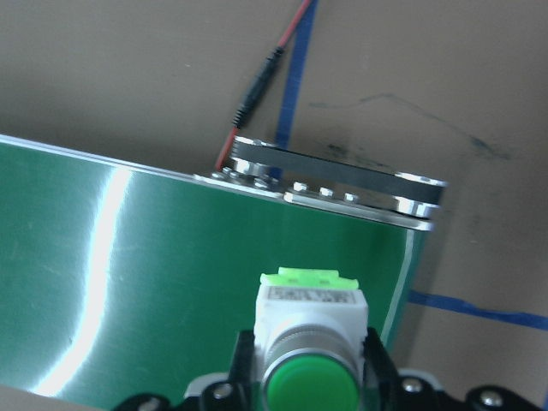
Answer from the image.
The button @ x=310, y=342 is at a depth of 5 inches.
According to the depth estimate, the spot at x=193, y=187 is 8 inches from the camera.
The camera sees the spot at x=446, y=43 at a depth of 10 inches.
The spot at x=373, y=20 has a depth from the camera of 10 inches.
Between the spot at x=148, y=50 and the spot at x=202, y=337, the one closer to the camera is the spot at x=202, y=337.
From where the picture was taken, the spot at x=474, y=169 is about 10 inches away.
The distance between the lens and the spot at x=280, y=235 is 8 inches.
